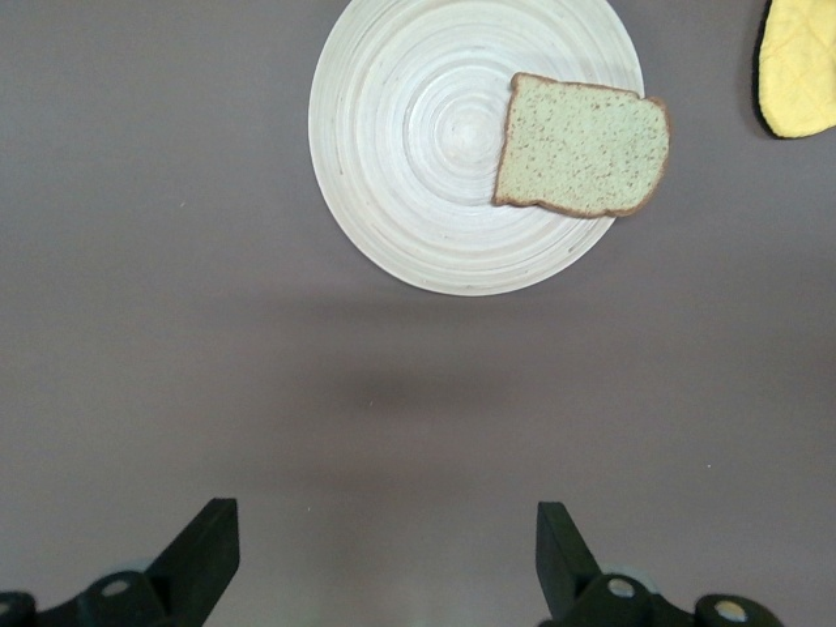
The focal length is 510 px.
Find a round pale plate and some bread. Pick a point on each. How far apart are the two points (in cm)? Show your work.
Round pale plate: pixel (410, 92), depth: about 46.8 cm
Bread: pixel (584, 150), depth: about 44.6 cm
Offset in the image plane: about 16.6 cm
Depth offset = 46.8 - 44.6 = 2.2 cm
Distance = sqrt(offset in the image plane^2 + depth offset^2) = sqrt(16.6^2 + 2.2^2) = 16.7 cm
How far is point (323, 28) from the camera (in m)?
0.47
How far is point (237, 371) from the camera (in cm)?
54.3
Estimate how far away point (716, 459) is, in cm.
56.4
